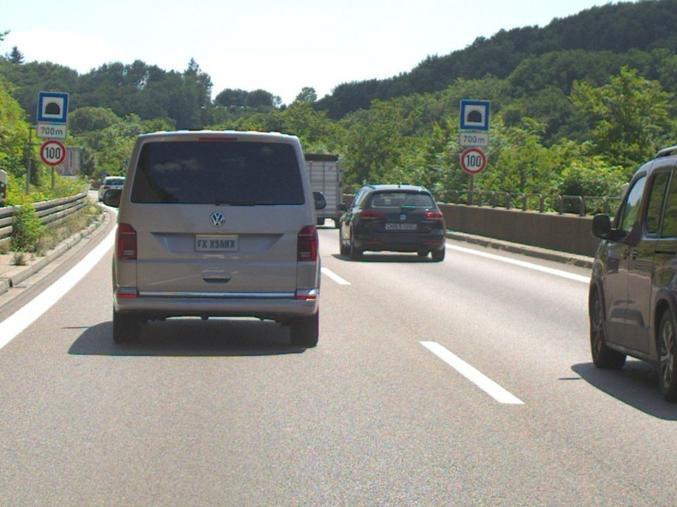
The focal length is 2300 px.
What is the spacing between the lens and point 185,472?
472 inches

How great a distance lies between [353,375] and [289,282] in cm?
195

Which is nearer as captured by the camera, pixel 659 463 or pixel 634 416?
pixel 659 463

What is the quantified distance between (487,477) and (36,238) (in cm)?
3045

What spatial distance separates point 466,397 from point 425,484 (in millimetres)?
4759

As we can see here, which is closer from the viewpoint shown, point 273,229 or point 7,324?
point 273,229

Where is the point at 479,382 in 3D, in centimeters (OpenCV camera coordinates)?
(106, 96, 1745)

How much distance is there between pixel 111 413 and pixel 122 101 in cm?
4872

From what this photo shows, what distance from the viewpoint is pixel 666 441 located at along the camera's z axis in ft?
45.4

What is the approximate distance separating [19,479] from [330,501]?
1614 millimetres

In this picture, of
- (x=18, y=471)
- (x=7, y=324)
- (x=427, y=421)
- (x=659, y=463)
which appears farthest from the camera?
(x=7, y=324)

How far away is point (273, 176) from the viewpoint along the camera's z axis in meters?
19.4

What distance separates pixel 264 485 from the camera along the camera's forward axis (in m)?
11.3

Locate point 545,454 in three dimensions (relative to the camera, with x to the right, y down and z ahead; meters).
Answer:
(1.15, 1.11, 12.94)

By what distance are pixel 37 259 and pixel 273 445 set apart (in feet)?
76.6

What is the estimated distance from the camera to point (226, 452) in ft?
41.6

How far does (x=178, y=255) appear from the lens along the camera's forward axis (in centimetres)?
1952

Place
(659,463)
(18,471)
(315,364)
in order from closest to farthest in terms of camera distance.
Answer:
(18,471) → (659,463) → (315,364)

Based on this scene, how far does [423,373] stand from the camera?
18150mm

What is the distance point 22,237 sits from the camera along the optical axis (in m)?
39.4

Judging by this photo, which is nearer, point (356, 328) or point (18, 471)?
point (18, 471)

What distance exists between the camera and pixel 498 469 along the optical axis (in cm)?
1241

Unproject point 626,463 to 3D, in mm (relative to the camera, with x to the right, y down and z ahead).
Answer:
(1572, 1138, 12706)
